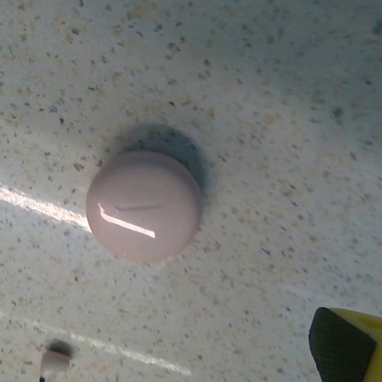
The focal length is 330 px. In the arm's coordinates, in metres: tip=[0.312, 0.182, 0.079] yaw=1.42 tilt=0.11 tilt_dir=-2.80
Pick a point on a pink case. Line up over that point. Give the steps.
Pink case: at (142, 207)
Going straight down, the gripper lands at: (155, 245)
Error right in the image ≈ -0.005 m
Error up in the image ≈ 0.017 m
Image right, in the arm's axes = (cos(yaw), sin(yaw)) = (cos(1.42), sin(1.42)) = (0.150, 0.989)
Image up, in the arm's axes = (-sin(yaw), cos(yaw)) = (-0.989, 0.150)
Move = error right × image right + error up × image up = -0.005 × (0.150, 0.989) + 0.017 × (-0.989, 0.150) = (-0.018, -0.002) m
New position = tip + move = (0.312, 0.182) + (-0.018, -0.002) = (0.294, 0.180) m
Length of the move = √((-0.018)² + (-0.002)²) = 0.018 m
Already lined up (within 0.02 m)? 0.018 < 0.02, so yes
